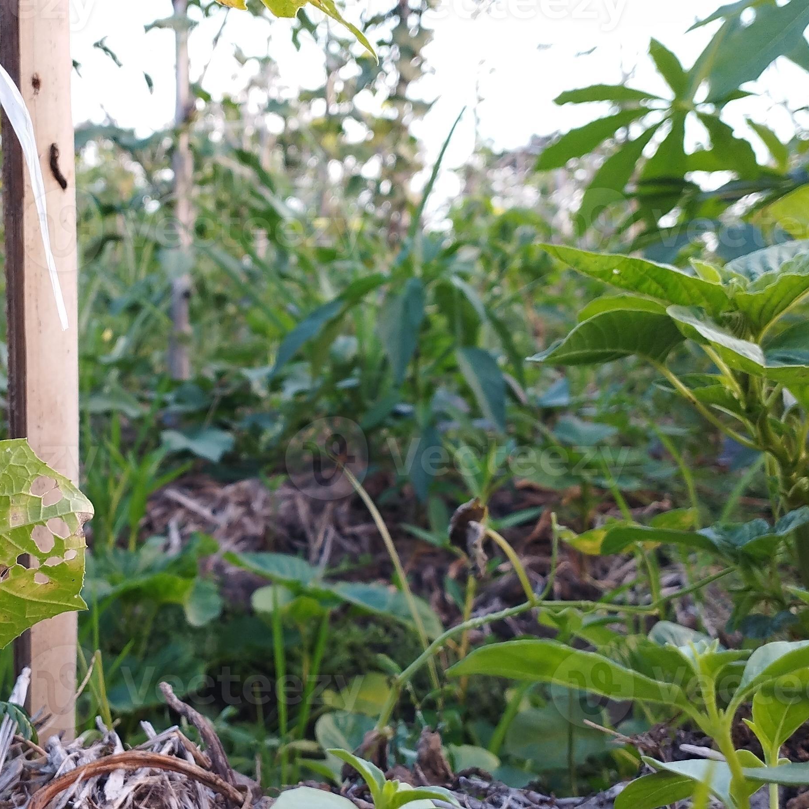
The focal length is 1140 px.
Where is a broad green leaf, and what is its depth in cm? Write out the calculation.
Position in the image: (566, 671)
Edge pixels: (469, 653), (685, 694)
Size in the image = √((685 − 469)² + (694 − 653)²) = 220 px
Real size ≈ 9.0 cm
Distance from the camera = focal length × real size ÷ size in the image = 1140 × 9.0 ÷ 220 = 46.6 cm
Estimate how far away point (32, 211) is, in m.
0.612
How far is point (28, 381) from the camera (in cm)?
61.7
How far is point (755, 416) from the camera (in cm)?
57.5
